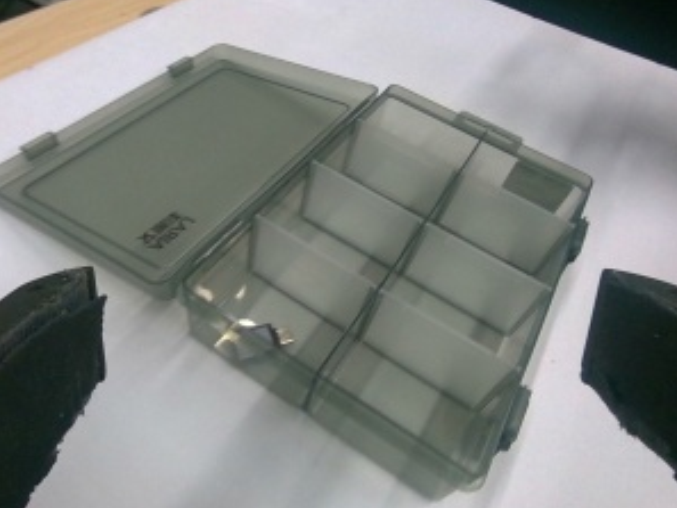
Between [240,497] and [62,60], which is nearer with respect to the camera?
[240,497]

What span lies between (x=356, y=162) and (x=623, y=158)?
0.707ft

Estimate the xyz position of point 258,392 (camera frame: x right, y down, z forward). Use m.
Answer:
(-0.034, 0.059, 0.207)

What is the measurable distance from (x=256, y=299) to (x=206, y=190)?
75mm

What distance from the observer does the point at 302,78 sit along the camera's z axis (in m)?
0.327

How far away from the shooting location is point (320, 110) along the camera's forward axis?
32.6 centimetres

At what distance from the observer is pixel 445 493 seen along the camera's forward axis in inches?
7.75

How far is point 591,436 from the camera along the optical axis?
22.8 cm

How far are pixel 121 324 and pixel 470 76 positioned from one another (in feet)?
1.099

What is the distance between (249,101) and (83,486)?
0.244m

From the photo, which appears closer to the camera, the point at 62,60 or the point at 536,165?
the point at 536,165

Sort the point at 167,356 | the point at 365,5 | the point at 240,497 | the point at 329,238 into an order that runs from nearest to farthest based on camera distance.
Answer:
the point at 240,497 → the point at 167,356 → the point at 329,238 → the point at 365,5

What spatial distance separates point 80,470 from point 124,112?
21.0 cm

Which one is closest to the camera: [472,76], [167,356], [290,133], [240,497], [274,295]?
[240,497]

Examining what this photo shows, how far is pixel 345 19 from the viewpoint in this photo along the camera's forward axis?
0.436 metres

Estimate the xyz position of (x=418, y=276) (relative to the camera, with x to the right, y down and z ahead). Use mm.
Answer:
(40, 12, 255)

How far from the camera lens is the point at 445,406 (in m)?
0.220

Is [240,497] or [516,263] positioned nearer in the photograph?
[240,497]

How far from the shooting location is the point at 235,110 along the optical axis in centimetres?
31.8

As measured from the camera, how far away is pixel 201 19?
15.47 inches

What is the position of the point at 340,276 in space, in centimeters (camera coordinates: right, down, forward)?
(0.0, 1.0, 21.0)

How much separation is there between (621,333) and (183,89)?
11.99 inches

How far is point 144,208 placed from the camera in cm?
24.8
